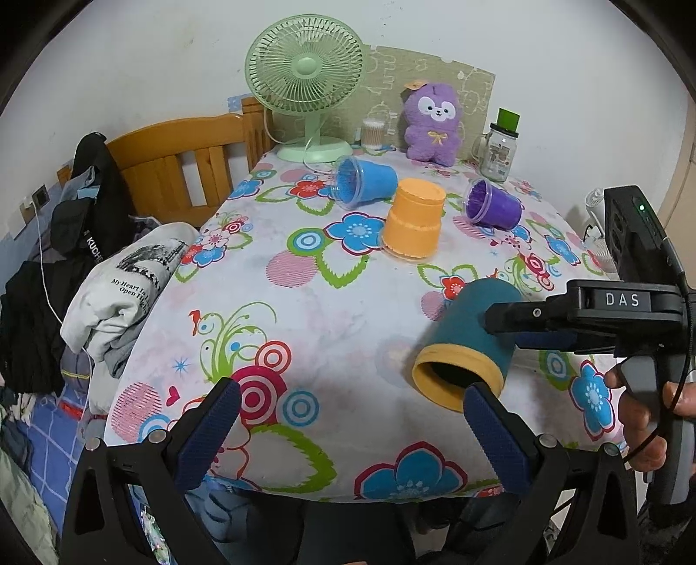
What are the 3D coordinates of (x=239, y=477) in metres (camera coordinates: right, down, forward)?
(-0.076, 0.119, 0.143)

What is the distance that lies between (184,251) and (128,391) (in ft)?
1.35

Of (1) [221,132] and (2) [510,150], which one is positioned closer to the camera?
(2) [510,150]

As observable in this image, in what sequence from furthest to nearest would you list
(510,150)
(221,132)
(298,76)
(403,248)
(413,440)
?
(221,132) > (510,150) > (298,76) > (403,248) > (413,440)

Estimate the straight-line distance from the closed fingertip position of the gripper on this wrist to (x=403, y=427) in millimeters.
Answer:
82

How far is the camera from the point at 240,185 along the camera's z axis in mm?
427

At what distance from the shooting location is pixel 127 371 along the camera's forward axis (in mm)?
181

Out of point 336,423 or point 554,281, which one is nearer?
point 336,423

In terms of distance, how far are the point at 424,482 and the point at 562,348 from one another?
158 mm

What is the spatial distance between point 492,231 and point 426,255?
16.3 centimetres

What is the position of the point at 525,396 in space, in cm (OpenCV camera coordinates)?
(15.7, 8.3, 19.1)

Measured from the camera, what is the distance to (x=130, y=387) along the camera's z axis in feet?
0.56

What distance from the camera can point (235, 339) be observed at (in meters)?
0.22

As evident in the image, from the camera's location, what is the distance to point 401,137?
599mm

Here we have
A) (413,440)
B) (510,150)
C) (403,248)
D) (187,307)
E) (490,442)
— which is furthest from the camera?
(510,150)

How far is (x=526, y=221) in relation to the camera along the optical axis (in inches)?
16.09

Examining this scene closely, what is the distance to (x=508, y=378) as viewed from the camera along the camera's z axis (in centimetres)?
20.4

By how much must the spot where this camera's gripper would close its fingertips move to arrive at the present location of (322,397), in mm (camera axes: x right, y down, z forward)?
(-20, 35, 60)

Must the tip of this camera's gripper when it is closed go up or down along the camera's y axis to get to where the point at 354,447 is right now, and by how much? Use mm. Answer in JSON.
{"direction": "down", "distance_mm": 64}

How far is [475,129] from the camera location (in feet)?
1.83

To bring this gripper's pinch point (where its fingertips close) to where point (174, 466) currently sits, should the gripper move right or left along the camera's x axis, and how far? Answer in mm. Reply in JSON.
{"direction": "left", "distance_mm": 51}

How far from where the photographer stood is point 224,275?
270mm

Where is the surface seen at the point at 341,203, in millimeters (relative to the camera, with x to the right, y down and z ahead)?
(-13, -151, 384)

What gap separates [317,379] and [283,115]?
671mm

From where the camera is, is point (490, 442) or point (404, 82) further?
point (404, 82)

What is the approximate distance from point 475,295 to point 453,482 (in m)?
0.15

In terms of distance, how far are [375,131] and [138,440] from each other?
712mm
